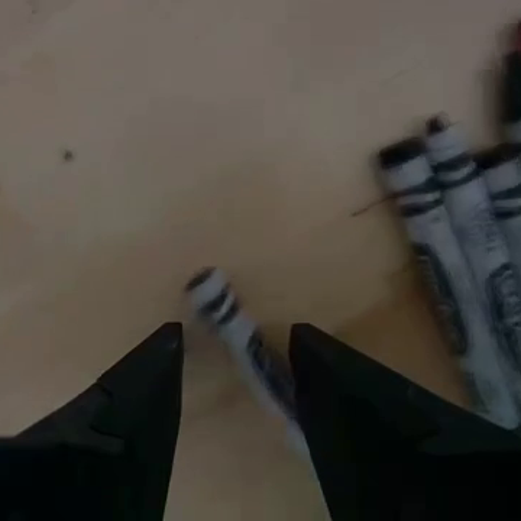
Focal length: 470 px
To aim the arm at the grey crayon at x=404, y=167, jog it 33 mm right and 41 mm up.
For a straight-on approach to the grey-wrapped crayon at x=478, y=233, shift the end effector 50 mm right and 28 mm up.
